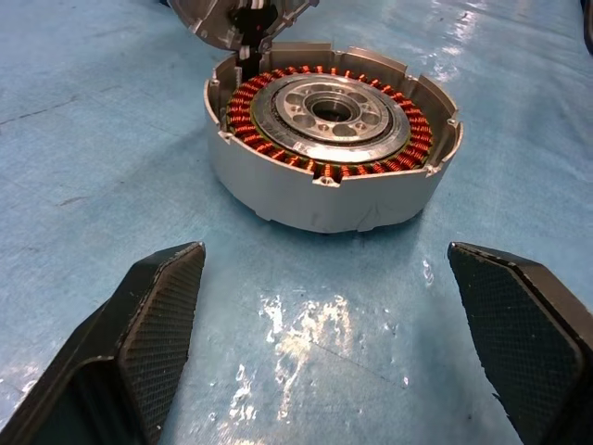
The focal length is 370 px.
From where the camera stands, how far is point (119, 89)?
169 mm

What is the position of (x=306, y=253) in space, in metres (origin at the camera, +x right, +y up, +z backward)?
(0.003, -0.009, -0.122)

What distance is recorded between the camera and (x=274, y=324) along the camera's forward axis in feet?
0.341

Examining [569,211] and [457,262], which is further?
[569,211]

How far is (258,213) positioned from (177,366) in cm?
5.3

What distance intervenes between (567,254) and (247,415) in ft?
0.443

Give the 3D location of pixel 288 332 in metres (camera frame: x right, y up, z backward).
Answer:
(-0.002, -0.030, -0.103)

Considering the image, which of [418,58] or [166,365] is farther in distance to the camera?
[418,58]

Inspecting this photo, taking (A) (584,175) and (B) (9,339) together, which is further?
(A) (584,175)

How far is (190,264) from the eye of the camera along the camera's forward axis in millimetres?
92

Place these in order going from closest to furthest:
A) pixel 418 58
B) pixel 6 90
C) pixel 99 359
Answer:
pixel 99 359 < pixel 6 90 < pixel 418 58

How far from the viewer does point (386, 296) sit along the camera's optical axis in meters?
0.115

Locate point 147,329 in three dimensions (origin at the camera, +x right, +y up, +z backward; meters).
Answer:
(-0.028, -0.019, -0.067)

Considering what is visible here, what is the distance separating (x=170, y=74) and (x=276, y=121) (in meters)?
0.091

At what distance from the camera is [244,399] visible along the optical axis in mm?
90

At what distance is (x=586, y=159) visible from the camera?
190 millimetres

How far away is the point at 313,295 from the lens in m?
0.112

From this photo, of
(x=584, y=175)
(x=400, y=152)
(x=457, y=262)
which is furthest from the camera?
(x=584, y=175)

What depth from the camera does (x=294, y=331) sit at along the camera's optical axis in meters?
0.103

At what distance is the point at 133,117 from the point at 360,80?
0.100 meters

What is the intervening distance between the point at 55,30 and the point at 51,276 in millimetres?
168

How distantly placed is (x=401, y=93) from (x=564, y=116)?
0.451 feet

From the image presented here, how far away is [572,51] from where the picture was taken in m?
0.305
